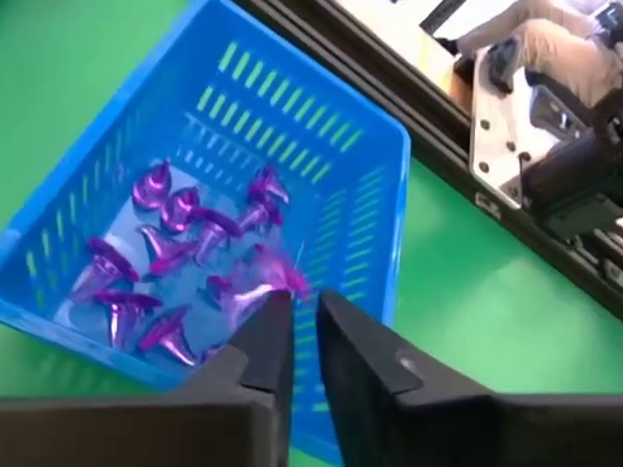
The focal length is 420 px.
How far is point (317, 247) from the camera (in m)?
0.20
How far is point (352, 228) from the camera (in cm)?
19.1
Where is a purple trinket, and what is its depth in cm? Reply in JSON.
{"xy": [265, 275], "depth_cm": 18.1}
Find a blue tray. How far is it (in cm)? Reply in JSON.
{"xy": [42, 253], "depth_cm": 11.0}
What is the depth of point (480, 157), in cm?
30.7
